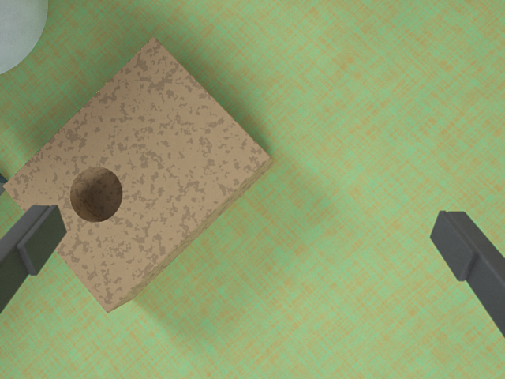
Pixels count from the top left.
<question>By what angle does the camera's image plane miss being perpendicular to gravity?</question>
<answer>~7 deg</answer>
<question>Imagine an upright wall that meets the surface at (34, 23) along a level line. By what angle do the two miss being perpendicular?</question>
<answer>~71 deg</answer>
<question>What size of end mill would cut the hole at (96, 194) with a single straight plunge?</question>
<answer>~2.9 centimeters</answer>
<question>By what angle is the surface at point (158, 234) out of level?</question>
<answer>~0 deg</answer>
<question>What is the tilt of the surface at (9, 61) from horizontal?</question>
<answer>~69 deg</answer>
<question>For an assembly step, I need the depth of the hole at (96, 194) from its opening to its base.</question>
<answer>~2.1 centimeters</answer>
